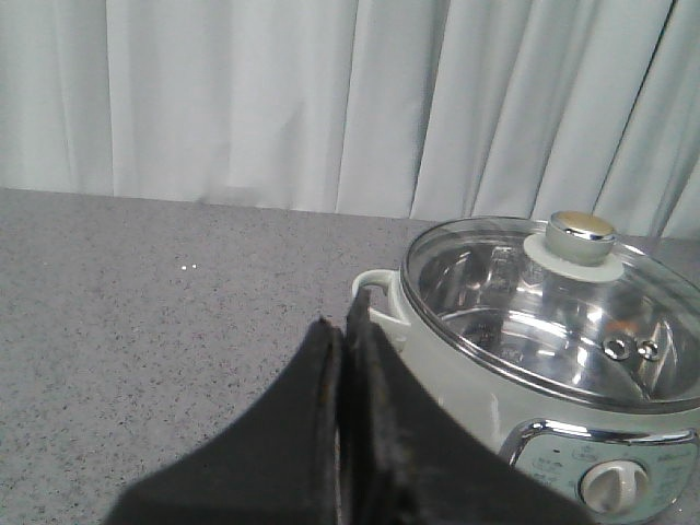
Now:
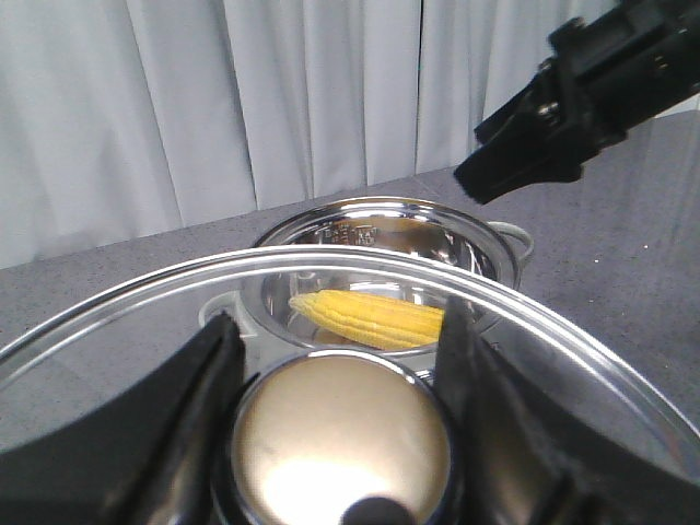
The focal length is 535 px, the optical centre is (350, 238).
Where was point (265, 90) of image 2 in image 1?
[458, 100]
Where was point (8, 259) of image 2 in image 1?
[177, 194]
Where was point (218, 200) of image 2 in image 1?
[375, 197]
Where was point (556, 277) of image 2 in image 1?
out of view
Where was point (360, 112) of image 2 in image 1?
[547, 148]
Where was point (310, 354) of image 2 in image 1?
moved
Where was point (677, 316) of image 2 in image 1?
out of view
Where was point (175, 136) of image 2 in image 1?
[359, 122]
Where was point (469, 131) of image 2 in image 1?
[660, 205]
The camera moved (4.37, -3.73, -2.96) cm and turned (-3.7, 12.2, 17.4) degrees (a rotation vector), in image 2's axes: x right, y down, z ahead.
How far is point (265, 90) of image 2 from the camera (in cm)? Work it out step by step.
Same point in image 1: (458, 100)
Lens distortion: small
With the camera's turn undone = (458, 100) rotated by (3.7, -12.2, -17.4) degrees = (294, 56)
Parallax in y = 56 - 90 = -34 px
Pixels from centre = 56 - 238 = -182 px
Depth = (focal length × move down - pixels from centre × move ahead) / parallax = (535 × (-3.73) - (-182) × (-2.96)) / (-34) = (-1995.55 - 538.72) / (-34) = -2534.27 / (-34) = 74.5 cm
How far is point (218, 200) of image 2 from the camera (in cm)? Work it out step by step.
Same point in image 1: (375, 197)
Lens distortion: small
With the camera's turn undone = (375, 197) rotated by (3.7, -12.2, -17.4) degrees = (243, 173)
Parallax in y = 173 - 200 = -27 px
Pixels from centre = 173 - 238 = -65 px
Depth = (focal length × move down - pixels from centre × move ahead) / parallax = (535 × (-3.73) - (-65) × (-2.96)) / (-27) = (-1995.55 - 192.4) / (-27) = -2187.95 / (-27) = 81.0 cm
